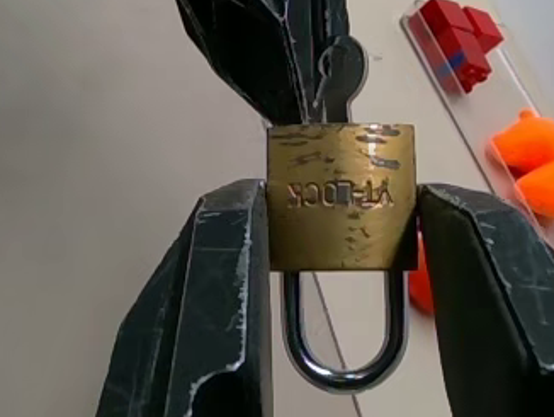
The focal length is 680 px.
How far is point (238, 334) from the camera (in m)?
0.065
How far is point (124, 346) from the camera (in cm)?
6.7
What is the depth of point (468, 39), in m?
0.540
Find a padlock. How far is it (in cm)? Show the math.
Position in the image: (340, 179)
Edge pixels: (341, 125), (341, 392)
Apparent size = 392 - 125 = 267 px
Real size ≈ 4.5 cm
Depth = focal length * real size / apparent size = 680 * 4.5 / 267 = 11.5 cm
